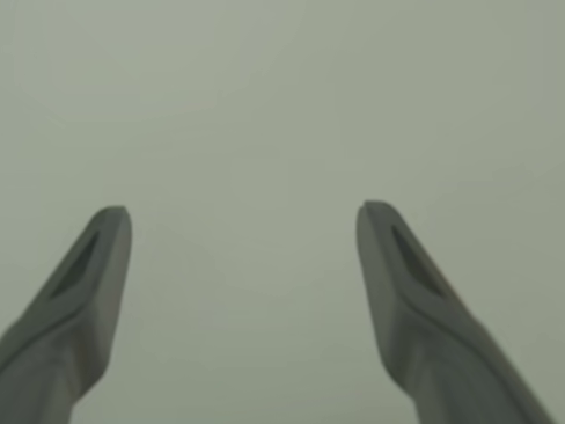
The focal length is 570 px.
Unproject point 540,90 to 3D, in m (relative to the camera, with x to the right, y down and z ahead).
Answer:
(0.180, -0.085, 0.422)

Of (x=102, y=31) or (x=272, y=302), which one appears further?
(x=272, y=302)

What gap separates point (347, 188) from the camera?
44.2 centimetres

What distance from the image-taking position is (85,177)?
42.6cm

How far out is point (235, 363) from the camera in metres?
0.501

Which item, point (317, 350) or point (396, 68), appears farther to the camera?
point (317, 350)

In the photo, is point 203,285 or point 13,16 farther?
point 203,285

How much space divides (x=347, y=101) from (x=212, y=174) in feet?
0.369

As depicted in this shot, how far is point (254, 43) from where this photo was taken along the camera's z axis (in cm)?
39.5

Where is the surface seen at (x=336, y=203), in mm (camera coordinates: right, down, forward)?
(41, -7, 446)

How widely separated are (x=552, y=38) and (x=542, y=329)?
239mm

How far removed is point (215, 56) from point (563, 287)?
1.093 feet

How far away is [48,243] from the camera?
0.445 metres

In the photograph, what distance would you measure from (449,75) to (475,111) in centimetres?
3.3

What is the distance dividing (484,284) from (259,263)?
18.1 centimetres

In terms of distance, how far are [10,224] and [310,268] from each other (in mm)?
243

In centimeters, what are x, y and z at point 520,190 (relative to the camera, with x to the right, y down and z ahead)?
(17.8, -1.6, 45.2)

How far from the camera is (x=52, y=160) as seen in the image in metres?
0.418

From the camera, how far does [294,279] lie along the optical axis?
1.545ft

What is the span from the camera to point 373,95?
0.416 meters

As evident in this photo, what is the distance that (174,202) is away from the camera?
1.439ft
